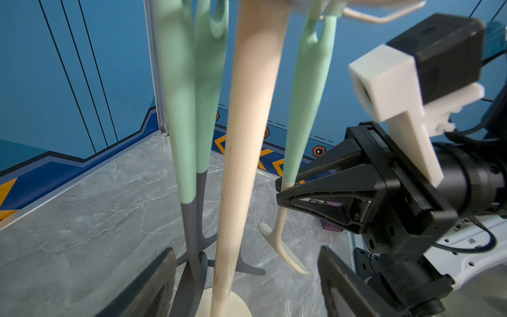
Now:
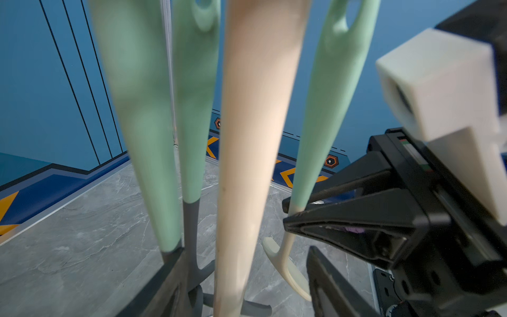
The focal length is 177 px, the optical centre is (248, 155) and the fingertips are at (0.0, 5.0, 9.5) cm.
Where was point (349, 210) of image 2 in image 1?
[329, 182]
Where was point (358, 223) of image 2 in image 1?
[336, 191]
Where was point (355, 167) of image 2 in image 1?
[335, 150]
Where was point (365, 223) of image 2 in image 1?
[341, 190]
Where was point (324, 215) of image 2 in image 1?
[310, 188]
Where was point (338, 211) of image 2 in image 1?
[320, 184]
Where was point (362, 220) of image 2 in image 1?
[339, 188]
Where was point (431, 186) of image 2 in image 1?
[389, 163]
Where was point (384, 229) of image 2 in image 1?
[355, 195]
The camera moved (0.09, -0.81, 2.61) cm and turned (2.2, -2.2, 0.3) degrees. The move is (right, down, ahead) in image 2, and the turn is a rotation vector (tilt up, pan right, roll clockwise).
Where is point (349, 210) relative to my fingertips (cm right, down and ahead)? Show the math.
Same point in image 1: (329, 182)
Lens distortion: small
With the camera's turn undone = (329, 182) rotated by (-2.2, 2.2, -0.3) degrees = (338, 189)
Shift in y = 189 - 210 = -21 px
Pixels from centre = 189 - 155 = 34 px
Depth = (focal length * move down - pixels from centre * move ahead) / shift = (177 * (-0.81) - 34 * 2.61) / (-21) = (-143.37 - 88.74) / (-21) = -232.11 / (-21) = 11.1 cm
Right of the camera: about 6.4 cm
Down from the camera: about 3.2 cm
From the fingertips = (right, down, depth) - fingertips = (6.4, 3.2, 11.1) - (0.0, 5.0, 9.5) = (6.4, -1.8, 1.6) cm
Between the fingers? no
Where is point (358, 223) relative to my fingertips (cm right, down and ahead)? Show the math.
Same point in image 1: (336, 191)
Lens distortion: small, but non-square pixels can throw off triangulation
Estimated depth: about 11.1 cm
Right of the camera: about 6.9 cm
Down from the camera: about 4.0 cm
From the fingertips = (right, down, depth) - fingertips = (6.9, 4.0, 11.1) - (0.0, 5.0, 9.5) = (6.9, -1.0, 1.6) cm
Between the fingers? no
